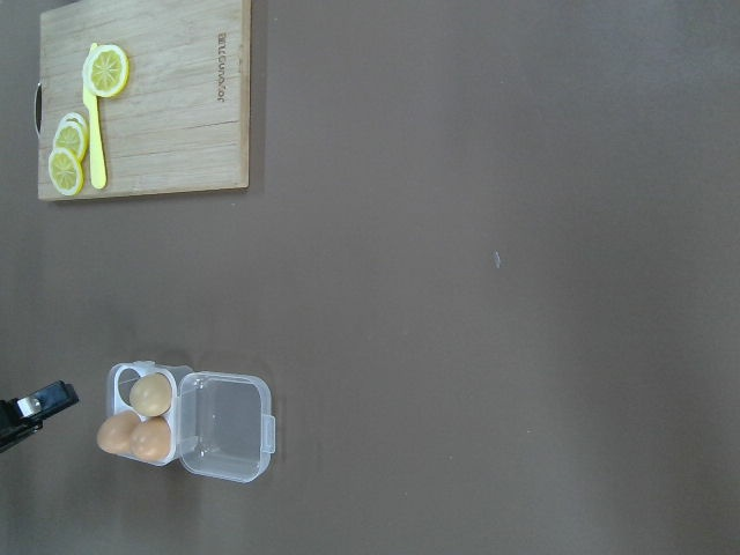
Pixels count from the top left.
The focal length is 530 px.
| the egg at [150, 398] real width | 40 millimetres. |
